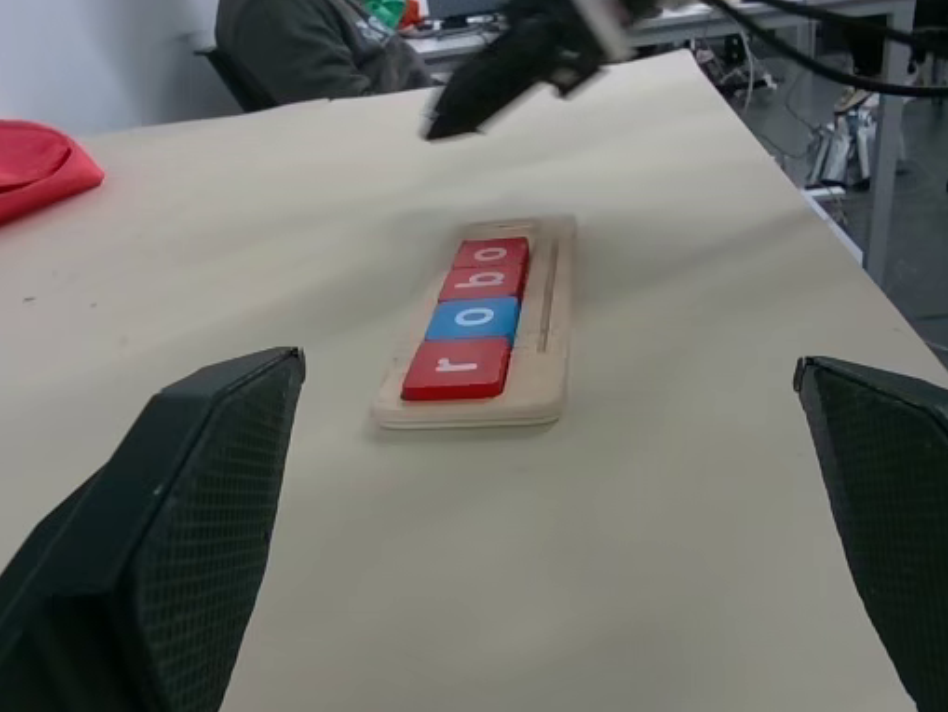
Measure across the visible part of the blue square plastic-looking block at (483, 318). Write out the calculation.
True size ≈ 2.9 cm
Endpoints: (433, 317), (517, 319)
Apparent size = √((517 − 433)² + (319 − 317)²) = 84 px
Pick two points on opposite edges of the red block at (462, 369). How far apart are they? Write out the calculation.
True size ≈ 2.9 cm
Endpoints: (410, 369), (507, 369)
Apparent size = 507 − 410 = 97 px
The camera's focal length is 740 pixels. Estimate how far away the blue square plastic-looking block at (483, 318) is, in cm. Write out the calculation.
Distance from the camera = focal length × true size / apparent size = 740 × 2.9 / 84 = 25.5 cm
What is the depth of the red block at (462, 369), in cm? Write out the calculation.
Distance from the camera = focal length × true size / apparent size = 740 × 2.9 / 97 = 22.1 cm
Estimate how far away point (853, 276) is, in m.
0.260
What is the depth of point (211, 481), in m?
0.069
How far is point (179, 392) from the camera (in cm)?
7.7
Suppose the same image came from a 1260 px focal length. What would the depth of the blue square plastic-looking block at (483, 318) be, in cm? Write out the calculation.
Distance from the camera = focal length × true size / apparent size = 1260 × 2.9 / 84 = 43.5 cm
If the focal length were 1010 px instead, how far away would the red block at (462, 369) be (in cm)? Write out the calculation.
Distance from the camera = focal length × true size / apparent size = 1010 × 2.9 / 97 = 30.2 cm
